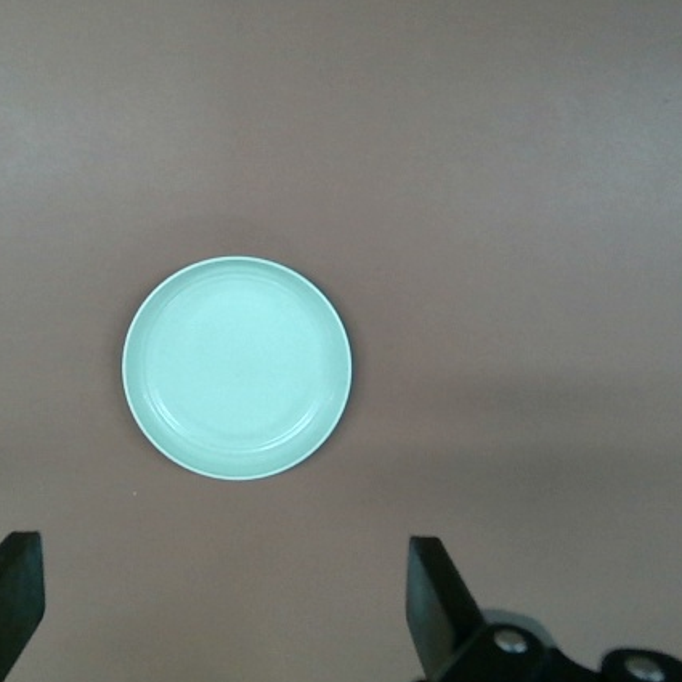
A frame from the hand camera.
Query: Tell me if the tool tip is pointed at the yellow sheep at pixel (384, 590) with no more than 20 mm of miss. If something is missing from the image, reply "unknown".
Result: unknown
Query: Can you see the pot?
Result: no
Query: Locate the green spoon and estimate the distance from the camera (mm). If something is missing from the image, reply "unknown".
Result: unknown
